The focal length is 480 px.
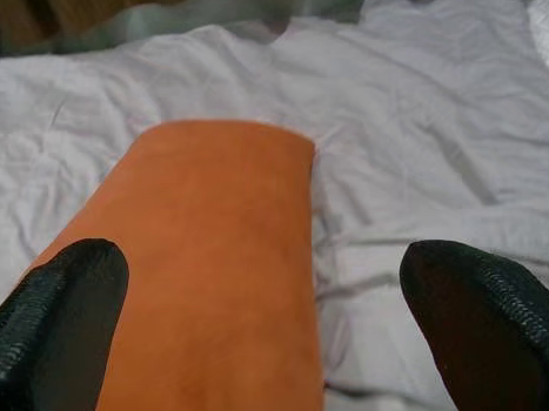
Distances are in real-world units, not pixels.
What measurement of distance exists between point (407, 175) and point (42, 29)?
88.4 cm

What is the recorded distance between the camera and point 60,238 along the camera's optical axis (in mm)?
355

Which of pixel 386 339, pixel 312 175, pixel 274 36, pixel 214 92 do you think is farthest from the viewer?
pixel 274 36

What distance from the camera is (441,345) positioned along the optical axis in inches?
3.64

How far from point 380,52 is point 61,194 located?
54.5 centimetres

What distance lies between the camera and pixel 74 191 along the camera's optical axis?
2.168 feet

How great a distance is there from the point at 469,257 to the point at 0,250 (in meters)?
0.63

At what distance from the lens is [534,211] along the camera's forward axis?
0.41 metres

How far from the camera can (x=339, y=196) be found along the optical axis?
52.8cm

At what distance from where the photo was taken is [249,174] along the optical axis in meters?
0.44

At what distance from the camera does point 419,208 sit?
1.619 ft

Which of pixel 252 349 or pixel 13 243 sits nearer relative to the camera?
pixel 252 349

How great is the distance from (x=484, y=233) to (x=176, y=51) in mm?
760

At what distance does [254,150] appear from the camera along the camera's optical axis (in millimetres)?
489

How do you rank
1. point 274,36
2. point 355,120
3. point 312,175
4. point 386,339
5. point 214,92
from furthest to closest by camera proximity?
point 274,36
point 214,92
point 355,120
point 312,175
point 386,339

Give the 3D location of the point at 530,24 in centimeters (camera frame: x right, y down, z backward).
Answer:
(42.1, -29.9, -83.4)

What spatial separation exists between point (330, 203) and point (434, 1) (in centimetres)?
56.8

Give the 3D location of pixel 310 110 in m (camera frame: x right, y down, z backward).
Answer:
(0.052, -0.138, -0.712)

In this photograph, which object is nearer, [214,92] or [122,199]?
[122,199]

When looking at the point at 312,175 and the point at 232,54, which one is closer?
the point at 312,175

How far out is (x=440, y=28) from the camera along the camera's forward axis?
81.7 centimetres

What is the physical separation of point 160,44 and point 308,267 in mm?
801

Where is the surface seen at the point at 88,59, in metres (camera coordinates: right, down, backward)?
(-0.401, -0.316, -1.014)
